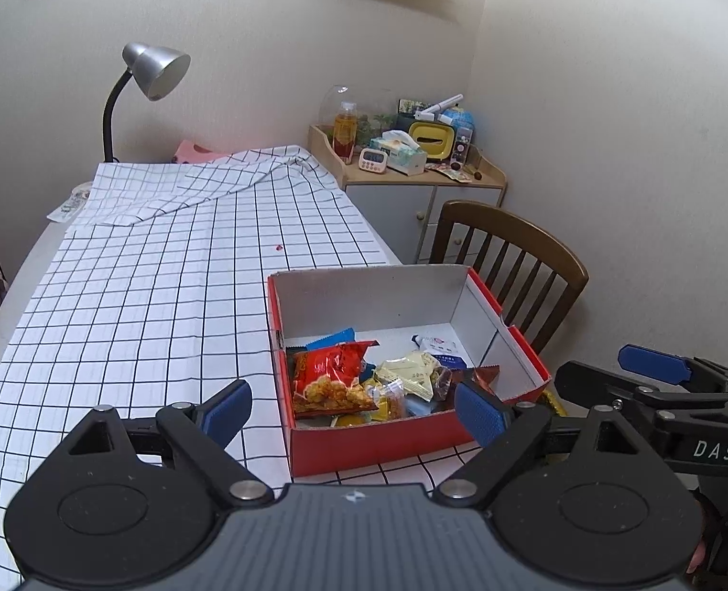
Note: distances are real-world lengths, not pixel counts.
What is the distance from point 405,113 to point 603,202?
71.1 centimetres

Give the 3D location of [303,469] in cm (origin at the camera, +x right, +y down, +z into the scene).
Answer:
(-5.9, 17.3, 32.2)

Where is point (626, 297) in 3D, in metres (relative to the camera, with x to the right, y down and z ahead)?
(0.708, 0.004, 0.775)

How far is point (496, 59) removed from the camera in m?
1.011

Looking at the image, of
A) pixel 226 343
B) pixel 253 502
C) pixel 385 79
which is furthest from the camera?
pixel 385 79

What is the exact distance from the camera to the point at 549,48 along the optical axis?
799mm

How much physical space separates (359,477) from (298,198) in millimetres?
666

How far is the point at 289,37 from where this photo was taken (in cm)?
86.9

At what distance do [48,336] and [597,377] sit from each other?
0.645m

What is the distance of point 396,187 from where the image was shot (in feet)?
3.180

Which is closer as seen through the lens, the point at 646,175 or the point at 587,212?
the point at 646,175

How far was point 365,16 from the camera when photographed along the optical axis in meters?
0.898

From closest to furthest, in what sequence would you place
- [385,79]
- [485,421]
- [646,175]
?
[485,421] < [646,175] < [385,79]

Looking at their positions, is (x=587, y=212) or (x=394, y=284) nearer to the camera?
(x=394, y=284)

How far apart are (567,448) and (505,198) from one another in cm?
121.9

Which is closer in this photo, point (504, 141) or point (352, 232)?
point (352, 232)

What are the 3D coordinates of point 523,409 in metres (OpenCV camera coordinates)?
(0.049, 0.034, 0.097)

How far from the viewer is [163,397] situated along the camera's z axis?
14.61 inches

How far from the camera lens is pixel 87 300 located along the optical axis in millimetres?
461

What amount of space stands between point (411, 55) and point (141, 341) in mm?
1190

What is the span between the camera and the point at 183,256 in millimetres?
592

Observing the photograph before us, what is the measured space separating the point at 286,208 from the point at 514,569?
0.810 meters

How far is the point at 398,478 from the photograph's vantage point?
347mm
